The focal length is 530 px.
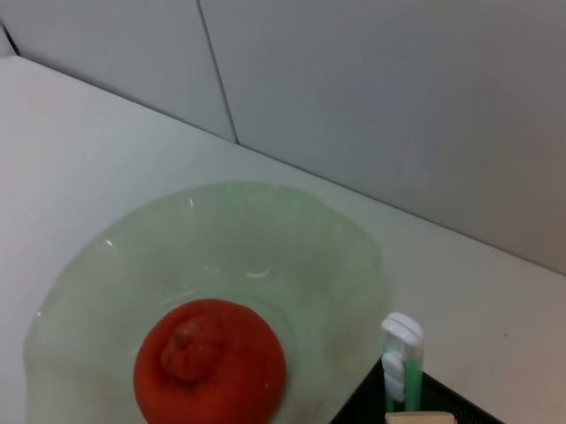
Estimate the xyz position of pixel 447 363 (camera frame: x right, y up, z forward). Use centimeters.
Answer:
(9.6, -9.1, 32.6)

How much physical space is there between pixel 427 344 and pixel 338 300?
6.2cm

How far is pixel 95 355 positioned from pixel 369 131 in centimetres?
23.6

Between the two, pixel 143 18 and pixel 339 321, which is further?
pixel 143 18

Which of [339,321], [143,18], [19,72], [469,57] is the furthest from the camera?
[19,72]

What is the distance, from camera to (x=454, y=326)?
34.1cm

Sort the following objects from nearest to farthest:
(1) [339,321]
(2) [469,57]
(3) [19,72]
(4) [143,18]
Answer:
(2) [469,57]
(1) [339,321]
(4) [143,18]
(3) [19,72]

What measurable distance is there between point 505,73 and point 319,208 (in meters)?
0.165

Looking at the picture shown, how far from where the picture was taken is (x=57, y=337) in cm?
32.9

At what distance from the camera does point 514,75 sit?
0.918 feet

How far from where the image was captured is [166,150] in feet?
1.697

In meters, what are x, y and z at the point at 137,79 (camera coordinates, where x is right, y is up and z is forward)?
(-0.152, 0.135, 0.541)

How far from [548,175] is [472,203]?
0.062 m

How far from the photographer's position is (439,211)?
0.389 meters

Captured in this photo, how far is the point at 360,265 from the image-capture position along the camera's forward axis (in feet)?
1.213

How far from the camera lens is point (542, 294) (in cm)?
34.8

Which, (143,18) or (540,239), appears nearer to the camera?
(540,239)

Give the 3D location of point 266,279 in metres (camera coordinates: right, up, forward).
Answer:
(-0.016, -0.047, 0.378)

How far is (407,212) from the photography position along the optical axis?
1.350 feet

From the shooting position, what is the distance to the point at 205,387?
0.285 meters

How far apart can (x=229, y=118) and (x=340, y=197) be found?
13.1 cm

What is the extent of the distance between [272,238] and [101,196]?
190mm
